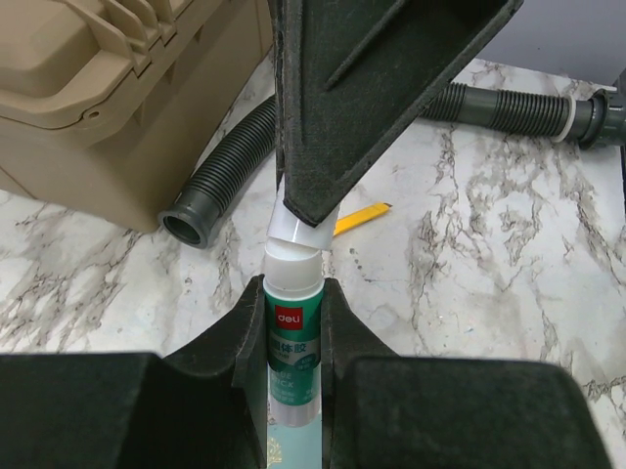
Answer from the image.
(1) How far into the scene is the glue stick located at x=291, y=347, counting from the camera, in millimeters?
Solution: 122mm
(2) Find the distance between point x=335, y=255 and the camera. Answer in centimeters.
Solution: 39.5cm
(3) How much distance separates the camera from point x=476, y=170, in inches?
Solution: 17.9in
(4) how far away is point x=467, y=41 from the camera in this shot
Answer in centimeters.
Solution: 10.7cm
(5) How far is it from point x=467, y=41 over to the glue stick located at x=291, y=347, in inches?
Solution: 4.1in
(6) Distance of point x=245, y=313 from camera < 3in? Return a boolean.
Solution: false
